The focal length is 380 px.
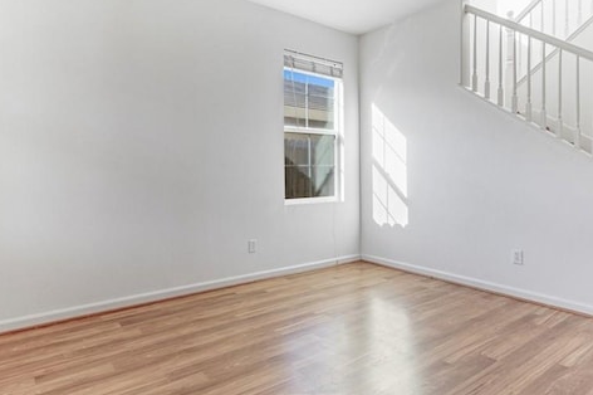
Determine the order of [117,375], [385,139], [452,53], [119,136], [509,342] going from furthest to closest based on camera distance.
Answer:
[385,139]
[452,53]
[119,136]
[509,342]
[117,375]

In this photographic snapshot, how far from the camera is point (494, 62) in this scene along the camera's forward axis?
4.06 meters

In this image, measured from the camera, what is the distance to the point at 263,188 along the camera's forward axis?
3.63 m

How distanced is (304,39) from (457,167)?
6.50 ft

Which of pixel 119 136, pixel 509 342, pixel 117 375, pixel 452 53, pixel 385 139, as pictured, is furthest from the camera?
pixel 385 139

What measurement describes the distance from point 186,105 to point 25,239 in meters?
1.48

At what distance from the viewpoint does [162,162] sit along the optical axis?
3.00m

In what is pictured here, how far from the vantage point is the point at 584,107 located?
3.42 metres

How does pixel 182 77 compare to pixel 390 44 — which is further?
pixel 390 44

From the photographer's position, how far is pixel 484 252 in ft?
11.0

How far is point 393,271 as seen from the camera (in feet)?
13.1

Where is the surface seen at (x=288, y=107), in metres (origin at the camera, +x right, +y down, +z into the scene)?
(-0.08, -0.92, 3.81)

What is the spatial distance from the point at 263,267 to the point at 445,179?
1.92 m

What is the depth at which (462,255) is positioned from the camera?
3.50 m

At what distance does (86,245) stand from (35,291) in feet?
1.30

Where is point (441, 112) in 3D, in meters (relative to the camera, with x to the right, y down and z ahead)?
(1.38, -0.81, 3.58)

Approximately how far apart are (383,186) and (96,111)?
9.40 ft

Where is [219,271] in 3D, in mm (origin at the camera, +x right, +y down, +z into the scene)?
(-681, 641, 3372)

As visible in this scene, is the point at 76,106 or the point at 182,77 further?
the point at 182,77

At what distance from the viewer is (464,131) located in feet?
11.2

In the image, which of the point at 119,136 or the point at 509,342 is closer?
the point at 509,342

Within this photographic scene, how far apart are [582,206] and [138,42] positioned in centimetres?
351

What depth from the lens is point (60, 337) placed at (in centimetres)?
237
